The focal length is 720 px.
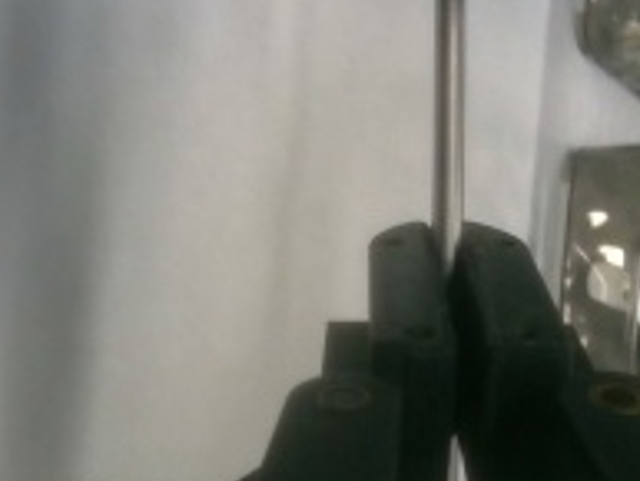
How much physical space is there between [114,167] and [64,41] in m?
0.024

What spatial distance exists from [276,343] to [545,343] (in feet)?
0.336

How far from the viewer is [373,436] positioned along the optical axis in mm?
65

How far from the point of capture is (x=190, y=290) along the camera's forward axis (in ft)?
0.497

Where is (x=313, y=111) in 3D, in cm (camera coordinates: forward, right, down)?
(17.4, -0.1, -3.1)

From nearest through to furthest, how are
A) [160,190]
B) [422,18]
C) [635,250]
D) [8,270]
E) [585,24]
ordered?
[8,270] < [160,190] < [422,18] < [635,250] < [585,24]

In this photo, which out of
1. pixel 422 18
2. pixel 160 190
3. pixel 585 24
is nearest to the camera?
pixel 160 190

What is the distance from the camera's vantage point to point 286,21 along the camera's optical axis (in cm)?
16.7

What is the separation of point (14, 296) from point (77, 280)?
11 millimetres

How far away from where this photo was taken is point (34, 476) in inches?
5.11

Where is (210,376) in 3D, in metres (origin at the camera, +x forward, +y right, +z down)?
(0.156, -0.023, 0.029)

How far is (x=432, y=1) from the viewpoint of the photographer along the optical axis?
0.207 meters

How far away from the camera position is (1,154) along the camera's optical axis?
0.124 metres

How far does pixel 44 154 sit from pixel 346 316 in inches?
3.39

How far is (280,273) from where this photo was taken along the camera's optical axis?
16.9cm

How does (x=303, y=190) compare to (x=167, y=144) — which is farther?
(x=303, y=190)

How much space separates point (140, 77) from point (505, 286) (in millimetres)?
88

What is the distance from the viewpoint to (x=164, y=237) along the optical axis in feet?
0.480

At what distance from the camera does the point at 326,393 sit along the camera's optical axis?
71 millimetres

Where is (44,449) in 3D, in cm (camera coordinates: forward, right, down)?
(13.1, -4.8, 3.7)

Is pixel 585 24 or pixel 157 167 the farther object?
pixel 585 24

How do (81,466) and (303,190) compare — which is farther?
(303,190)

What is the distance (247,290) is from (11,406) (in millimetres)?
54
